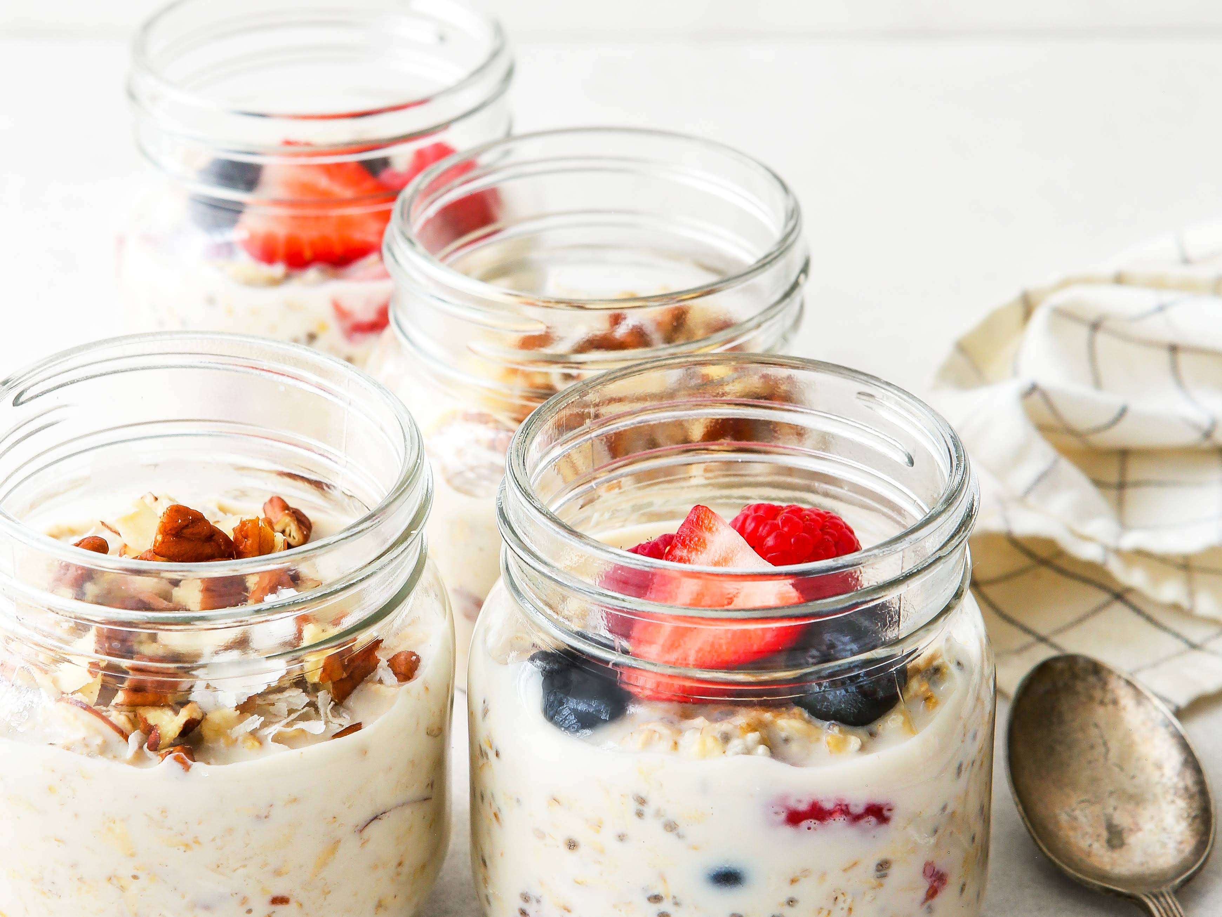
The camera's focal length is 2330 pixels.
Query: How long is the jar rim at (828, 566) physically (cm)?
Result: ~7.3 cm
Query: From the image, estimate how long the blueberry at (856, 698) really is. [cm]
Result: ~1.7 cm
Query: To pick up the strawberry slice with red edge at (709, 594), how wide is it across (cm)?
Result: ~2.7 cm
